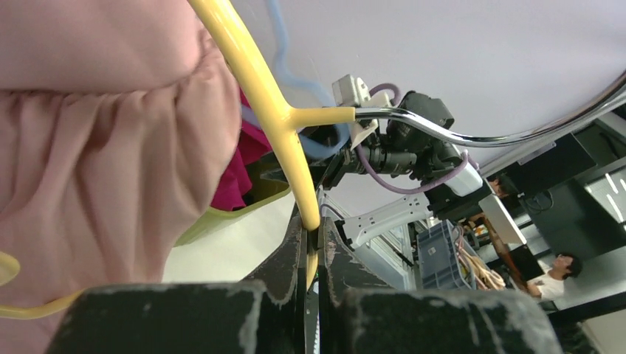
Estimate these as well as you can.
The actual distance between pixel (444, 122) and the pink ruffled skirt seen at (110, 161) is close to 34cm.
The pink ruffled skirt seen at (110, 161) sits 17cm from the camera.
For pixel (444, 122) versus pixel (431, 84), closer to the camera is pixel (444, 122).
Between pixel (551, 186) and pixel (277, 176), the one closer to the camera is pixel (277, 176).
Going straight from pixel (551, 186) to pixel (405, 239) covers 58cm.
